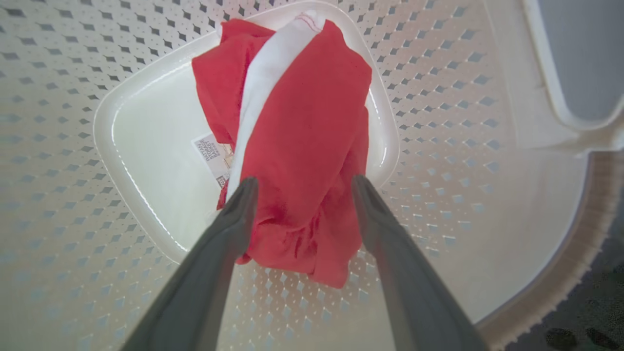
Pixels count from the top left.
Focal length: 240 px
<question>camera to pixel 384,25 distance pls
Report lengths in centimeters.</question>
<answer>The camera is 19.1 centimeters from pixel 384,25.</answer>
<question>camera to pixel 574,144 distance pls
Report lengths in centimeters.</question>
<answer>The camera is 10.7 centimeters from pixel 574,144.</answer>
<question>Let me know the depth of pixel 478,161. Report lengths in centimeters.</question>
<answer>About 16.0 centimeters from the camera.</answer>
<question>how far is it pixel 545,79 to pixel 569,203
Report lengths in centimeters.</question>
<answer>The distance is about 6.1 centimeters.</answer>
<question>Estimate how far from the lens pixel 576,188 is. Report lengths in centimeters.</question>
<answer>Roughly 10.7 centimeters.</answer>
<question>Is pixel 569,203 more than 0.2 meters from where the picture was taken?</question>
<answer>no</answer>
